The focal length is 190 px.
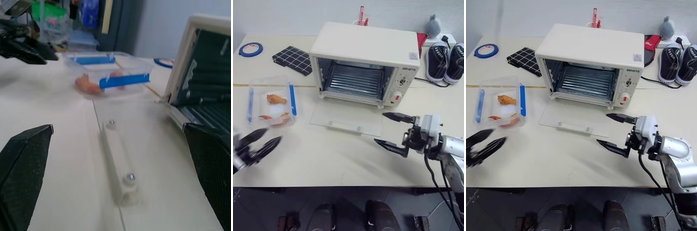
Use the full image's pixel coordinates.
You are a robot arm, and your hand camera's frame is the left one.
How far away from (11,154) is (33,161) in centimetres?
1.2

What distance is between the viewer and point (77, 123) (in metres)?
0.315

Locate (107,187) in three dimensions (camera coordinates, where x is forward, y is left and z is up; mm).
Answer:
(214, 9, -81)

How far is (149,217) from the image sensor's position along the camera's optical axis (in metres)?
0.189

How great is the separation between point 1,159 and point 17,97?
323mm

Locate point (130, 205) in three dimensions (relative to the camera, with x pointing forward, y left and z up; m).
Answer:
(0.197, -0.015, -0.094)

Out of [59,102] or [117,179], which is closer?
[117,179]

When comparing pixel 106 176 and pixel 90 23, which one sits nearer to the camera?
pixel 106 176

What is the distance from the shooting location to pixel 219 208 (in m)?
0.072

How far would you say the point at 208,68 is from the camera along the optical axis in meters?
0.339

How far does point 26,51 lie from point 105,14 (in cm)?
80.2

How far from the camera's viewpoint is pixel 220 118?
1.098 ft

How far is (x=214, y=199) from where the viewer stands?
0.247ft

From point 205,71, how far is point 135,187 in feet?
0.831

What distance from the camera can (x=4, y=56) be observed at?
0.350 metres

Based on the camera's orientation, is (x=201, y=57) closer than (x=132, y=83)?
Yes

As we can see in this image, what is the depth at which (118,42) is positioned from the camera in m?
1.044
